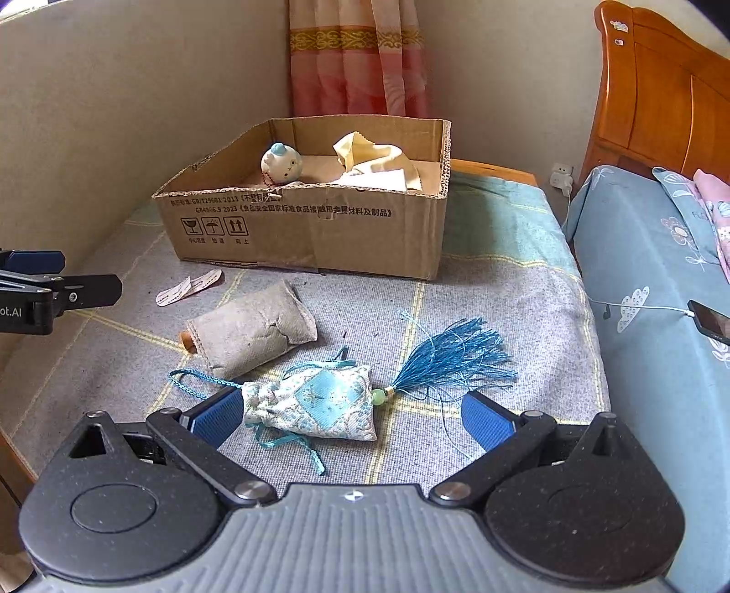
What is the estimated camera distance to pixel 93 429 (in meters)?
0.070

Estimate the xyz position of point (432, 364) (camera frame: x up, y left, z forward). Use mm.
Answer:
(-33, -51, 217)

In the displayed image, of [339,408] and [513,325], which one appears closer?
[339,408]

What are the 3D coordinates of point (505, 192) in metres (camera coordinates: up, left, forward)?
(0.153, -0.192, 0.382)

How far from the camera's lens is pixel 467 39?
0.820m

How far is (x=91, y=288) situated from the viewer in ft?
0.476

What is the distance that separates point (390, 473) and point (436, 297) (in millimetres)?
140

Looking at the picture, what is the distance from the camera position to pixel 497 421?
0.101 metres

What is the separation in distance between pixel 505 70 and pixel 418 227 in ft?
3.608

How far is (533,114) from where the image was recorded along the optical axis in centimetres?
93.8

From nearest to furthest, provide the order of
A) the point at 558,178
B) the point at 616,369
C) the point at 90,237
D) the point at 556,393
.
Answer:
the point at 556,393 → the point at 90,237 → the point at 616,369 → the point at 558,178

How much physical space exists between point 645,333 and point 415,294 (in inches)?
22.48

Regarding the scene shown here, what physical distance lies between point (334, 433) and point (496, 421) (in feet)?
0.322

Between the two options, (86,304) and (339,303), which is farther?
(339,303)

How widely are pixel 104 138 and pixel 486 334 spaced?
20.48 inches

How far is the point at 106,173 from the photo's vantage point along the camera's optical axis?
13.90 inches

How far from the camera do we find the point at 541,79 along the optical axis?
2.724 feet

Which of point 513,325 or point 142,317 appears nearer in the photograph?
point 513,325

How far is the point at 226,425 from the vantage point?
11.3 cm

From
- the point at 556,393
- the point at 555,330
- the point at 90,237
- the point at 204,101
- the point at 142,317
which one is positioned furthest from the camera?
the point at 204,101

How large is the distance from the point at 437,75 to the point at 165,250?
3.594ft

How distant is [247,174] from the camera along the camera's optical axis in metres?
0.401

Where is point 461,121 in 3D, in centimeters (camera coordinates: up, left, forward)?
(69.3, -38.8, 104.5)
